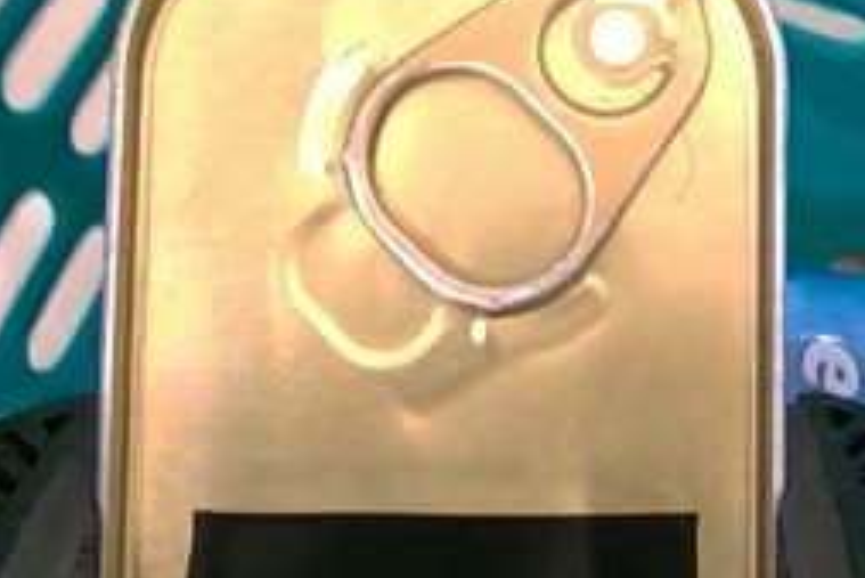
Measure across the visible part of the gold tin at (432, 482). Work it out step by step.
Physical size: about 5.7 cm
Edge pixels: (105, 476), (775, 490)
Apparent size = sqrt((775 - 105)^2 + (490 - 476)^2) = 670 px
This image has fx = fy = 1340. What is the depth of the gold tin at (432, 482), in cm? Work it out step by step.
Depth = focal length * physical size / apparent size = 1340 * 5.7 / 670 = 11.4 cm
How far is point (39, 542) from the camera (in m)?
0.103
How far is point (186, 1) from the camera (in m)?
0.118
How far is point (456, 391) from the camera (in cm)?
11.6
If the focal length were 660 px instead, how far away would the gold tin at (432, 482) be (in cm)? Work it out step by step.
Depth = focal length * physical size / apparent size = 660 * 5.7 / 670 = 5.6 cm
